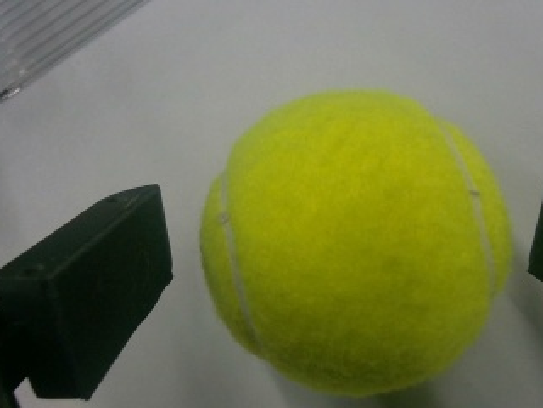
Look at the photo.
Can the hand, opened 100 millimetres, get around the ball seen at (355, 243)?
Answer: Yes.
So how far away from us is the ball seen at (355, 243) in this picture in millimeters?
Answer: About 55 millimetres from the camera.
